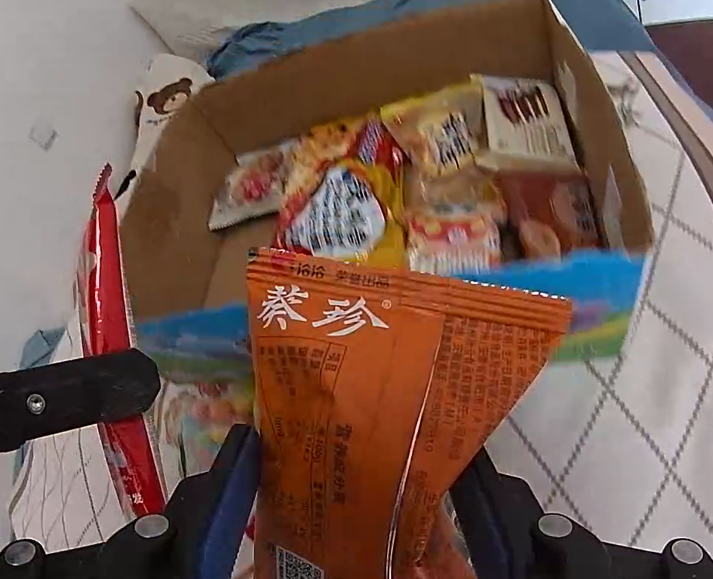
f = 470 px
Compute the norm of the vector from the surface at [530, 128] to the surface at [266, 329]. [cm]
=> About 28.7 cm
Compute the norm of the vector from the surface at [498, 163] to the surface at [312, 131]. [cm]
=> About 18.9 cm
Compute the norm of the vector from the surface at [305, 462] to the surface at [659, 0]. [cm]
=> About 205.6 cm
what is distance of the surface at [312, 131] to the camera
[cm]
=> About 41.9 cm
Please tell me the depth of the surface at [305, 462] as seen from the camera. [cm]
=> About 9.7 cm
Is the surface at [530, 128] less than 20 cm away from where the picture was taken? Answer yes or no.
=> No
